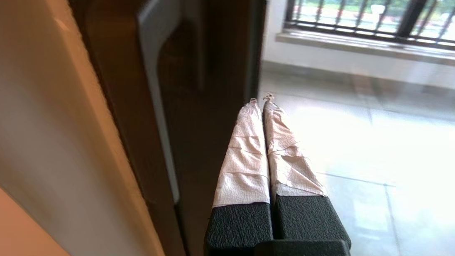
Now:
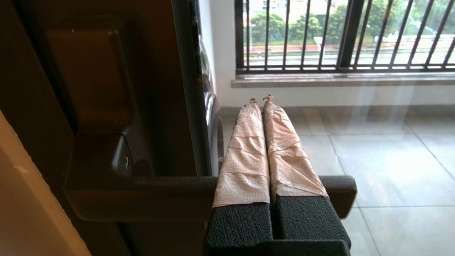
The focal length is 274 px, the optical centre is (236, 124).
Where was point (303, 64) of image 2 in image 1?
[357, 27]
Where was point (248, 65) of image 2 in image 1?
[297, 19]
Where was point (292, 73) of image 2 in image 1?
[343, 35]
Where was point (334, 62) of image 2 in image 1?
[393, 30]
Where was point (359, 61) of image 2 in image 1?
[422, 34]
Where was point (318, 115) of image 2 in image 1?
[362, 85]
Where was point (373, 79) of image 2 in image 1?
[434, 55]
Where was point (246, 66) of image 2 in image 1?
[295, 20]
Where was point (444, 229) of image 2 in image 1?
out of view
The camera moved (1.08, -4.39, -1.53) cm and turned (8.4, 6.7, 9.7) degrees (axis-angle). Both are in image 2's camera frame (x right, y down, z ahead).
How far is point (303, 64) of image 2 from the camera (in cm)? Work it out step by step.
In image 1: (357, 27)
Lens distortion: small
Without the rotation = (357, 27) rotated by (-8.4, -6.7, -9.7) degrees = (303, 58)
Parallax in y = 58 − 64 = -6 px, too small to triangulate
Depth by eye ≈ 226.0 cm
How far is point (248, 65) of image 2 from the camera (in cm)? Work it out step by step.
In image 1: (297, 19)
Lens distortion: small
Without the rotation = (297, 19) rotated by (-8.4, -6.7, -9.7) degrees = (248, 58)
Parallax in y = 58 − 65 = -7 px, too small to triangulate
Depth by eye ≈ 225.8 cm
